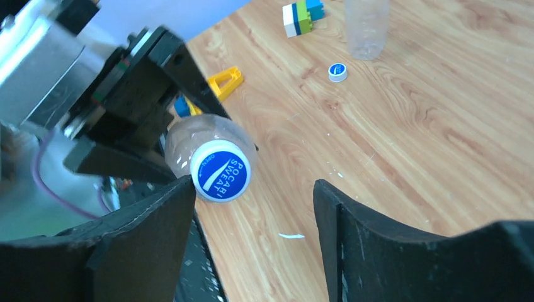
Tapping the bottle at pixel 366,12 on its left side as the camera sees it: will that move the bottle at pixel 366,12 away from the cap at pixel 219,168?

Yes

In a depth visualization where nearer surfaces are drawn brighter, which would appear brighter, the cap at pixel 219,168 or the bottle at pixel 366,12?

The cap

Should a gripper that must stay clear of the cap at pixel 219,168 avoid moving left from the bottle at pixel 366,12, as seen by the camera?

Yes

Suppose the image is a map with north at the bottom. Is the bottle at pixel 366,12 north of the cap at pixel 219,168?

No

